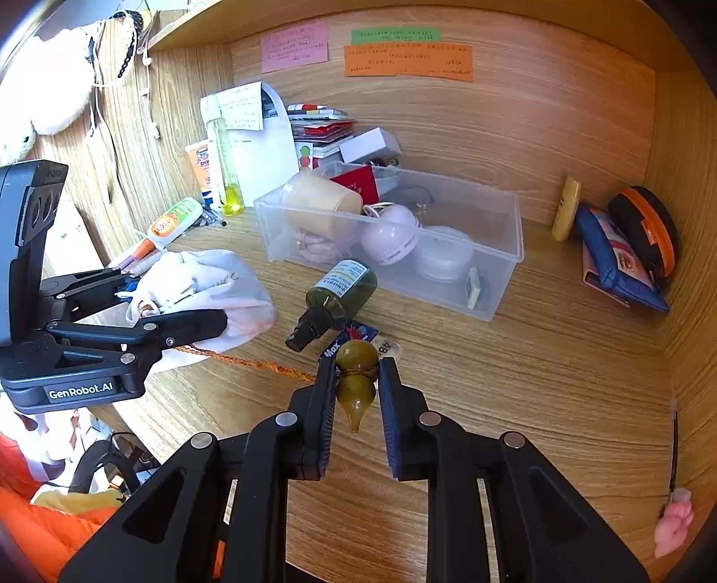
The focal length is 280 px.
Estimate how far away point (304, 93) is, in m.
0.399
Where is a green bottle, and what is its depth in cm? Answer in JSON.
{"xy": [342, 292], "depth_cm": 21.0}
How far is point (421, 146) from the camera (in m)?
0.391
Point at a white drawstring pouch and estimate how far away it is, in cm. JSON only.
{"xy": [187, 280], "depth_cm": 13.8}
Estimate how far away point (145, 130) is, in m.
0.299
